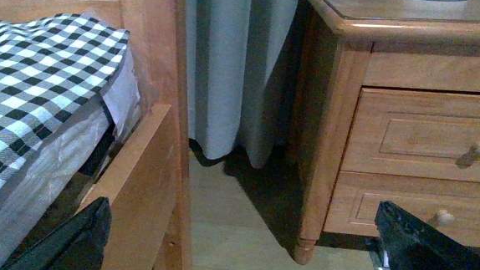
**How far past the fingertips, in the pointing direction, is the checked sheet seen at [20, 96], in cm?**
~13.6 cm

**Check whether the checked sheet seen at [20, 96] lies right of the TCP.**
no

